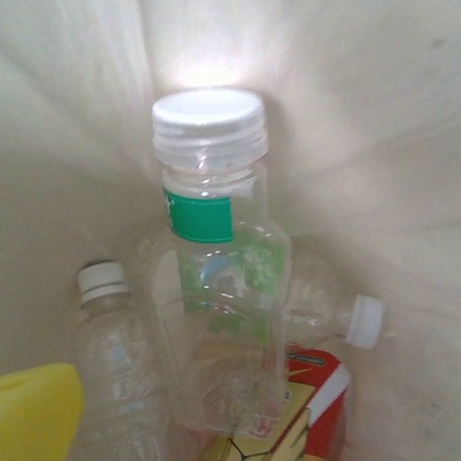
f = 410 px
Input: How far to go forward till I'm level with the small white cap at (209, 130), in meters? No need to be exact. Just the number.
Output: 0.08
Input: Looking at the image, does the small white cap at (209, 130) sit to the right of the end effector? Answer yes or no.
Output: no
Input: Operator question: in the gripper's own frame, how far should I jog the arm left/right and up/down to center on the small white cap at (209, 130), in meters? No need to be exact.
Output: 0.03 left and 0.04 up
